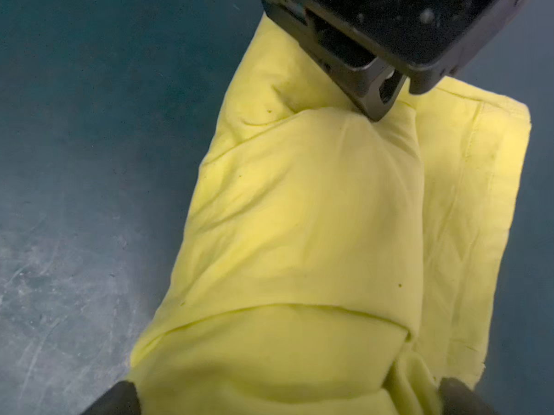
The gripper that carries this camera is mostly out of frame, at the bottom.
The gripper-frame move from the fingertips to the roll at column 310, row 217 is 0.8 cm to the right, 3.4 cm up and 5.5 cm forward.
